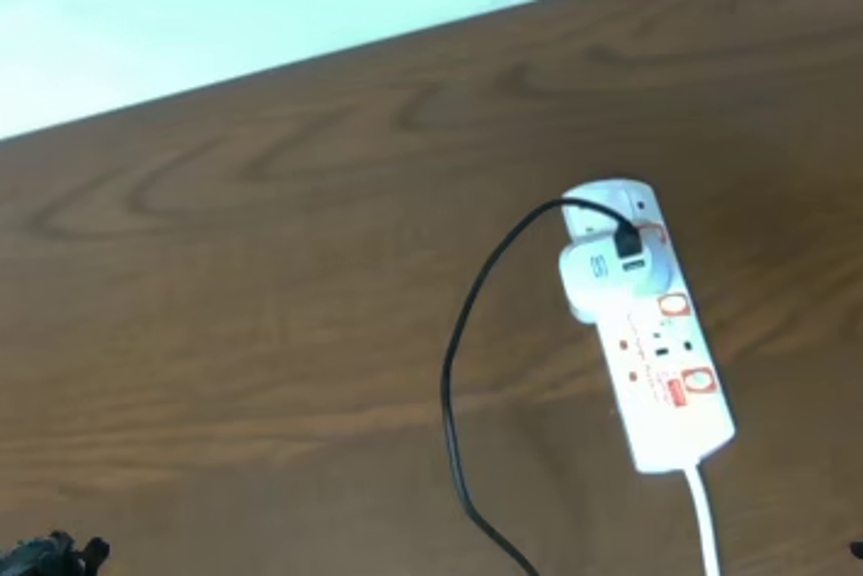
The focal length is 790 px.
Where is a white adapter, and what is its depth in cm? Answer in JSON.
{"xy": [625, 292], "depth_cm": 51.3}
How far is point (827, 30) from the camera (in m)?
0.634
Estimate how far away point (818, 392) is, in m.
0.516
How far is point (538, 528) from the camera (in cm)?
50.9
